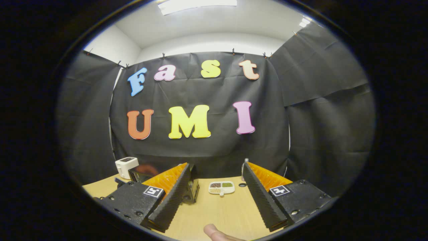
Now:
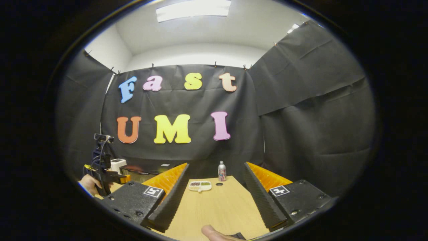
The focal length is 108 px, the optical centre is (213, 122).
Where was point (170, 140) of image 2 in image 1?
[186, 135]
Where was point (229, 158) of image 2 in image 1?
[253, 153]
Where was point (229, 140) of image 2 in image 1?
[253, 133]
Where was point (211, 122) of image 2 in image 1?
[233, 113]
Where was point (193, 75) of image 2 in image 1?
[210, 62]
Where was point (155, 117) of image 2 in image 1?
[170, 110]
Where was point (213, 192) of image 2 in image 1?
[236, 195]
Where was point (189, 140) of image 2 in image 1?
[209, 134]
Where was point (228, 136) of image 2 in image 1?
[252, 129]
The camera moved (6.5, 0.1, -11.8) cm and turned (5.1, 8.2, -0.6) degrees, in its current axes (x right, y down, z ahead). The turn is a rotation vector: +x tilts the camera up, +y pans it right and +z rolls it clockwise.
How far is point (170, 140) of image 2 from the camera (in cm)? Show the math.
Match in image 1: (186, 135)
Lens distortion: small
Corrected for the turn = (186, 135) rotated by (-5.1, -8.2, 0.6) degrees = (168, 145)
Parallax in y = 145 - 140 = 5 px, too small to triangulate
Depth ≈ 94.0 cm
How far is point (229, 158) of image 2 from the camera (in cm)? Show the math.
Match in image 1: (253, 153)
Lens distortion: too large to triangulate
Depth ≈ 102.7 cm
